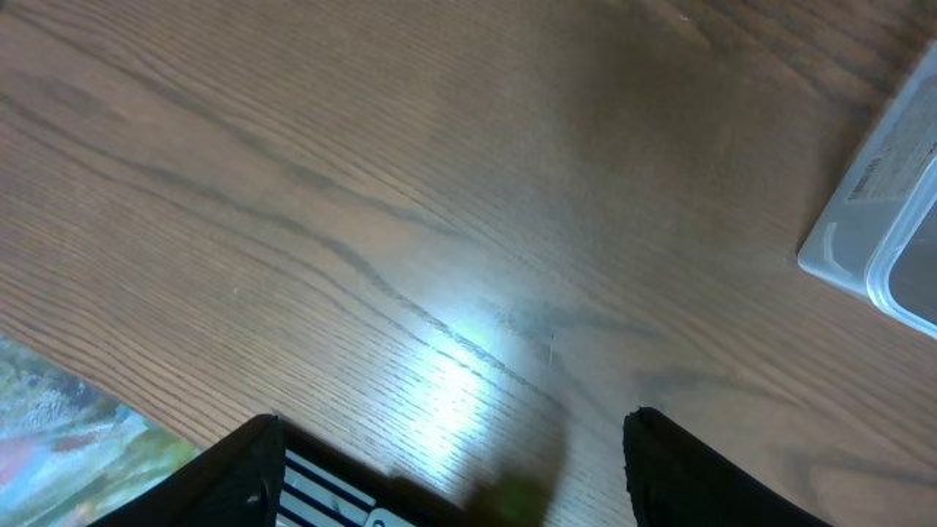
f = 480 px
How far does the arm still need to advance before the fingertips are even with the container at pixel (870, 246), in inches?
5.4 in
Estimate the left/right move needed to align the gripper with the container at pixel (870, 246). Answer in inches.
right 7.6 in
